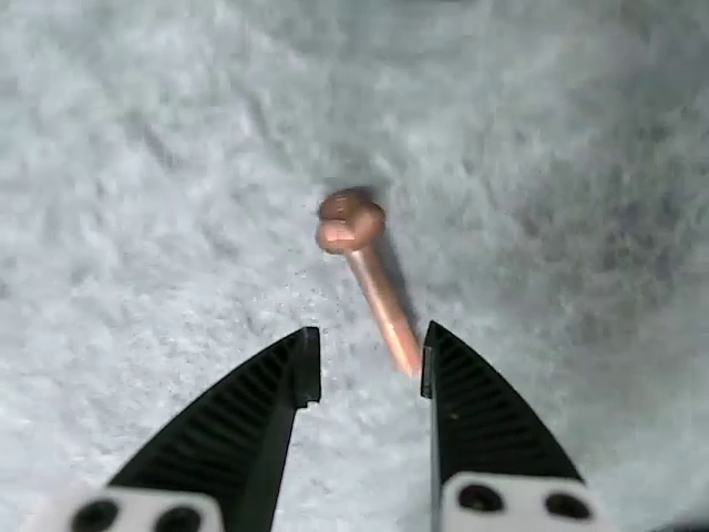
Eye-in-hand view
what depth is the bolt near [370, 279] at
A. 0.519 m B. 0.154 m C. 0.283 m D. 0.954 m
B
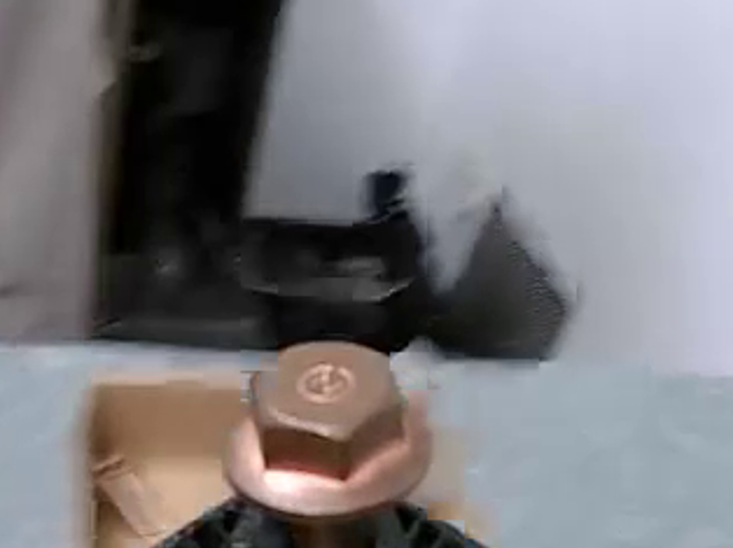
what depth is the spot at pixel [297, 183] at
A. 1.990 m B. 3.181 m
A
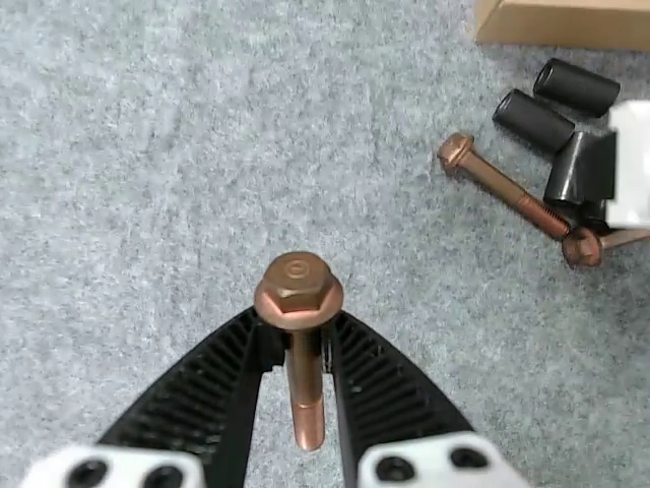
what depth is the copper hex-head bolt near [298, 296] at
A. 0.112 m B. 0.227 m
A
